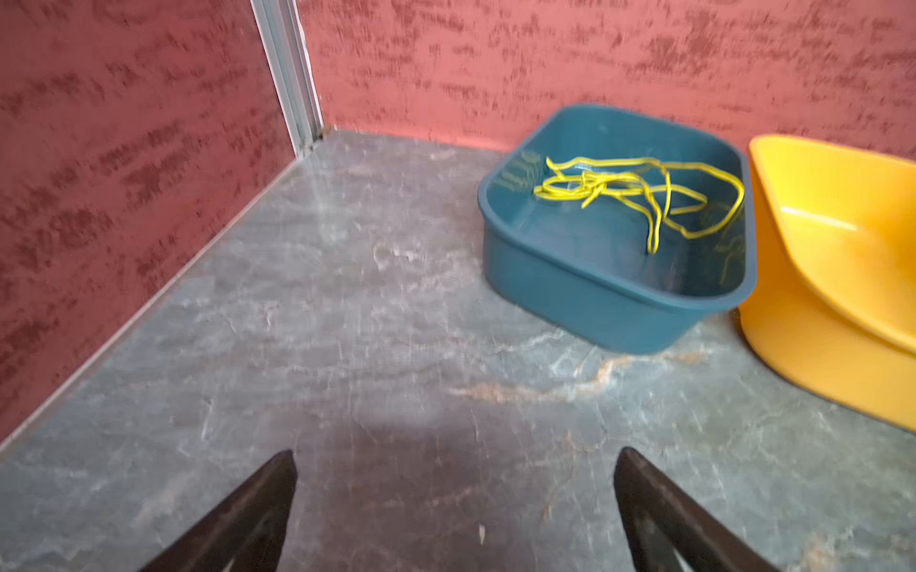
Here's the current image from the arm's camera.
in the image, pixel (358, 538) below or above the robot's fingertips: Below
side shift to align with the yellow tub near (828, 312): Right by 0.200 meters
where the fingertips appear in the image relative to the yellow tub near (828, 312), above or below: Below
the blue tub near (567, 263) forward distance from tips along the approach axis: 0.099 meters
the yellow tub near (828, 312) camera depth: 0.170 meters
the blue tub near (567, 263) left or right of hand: Right
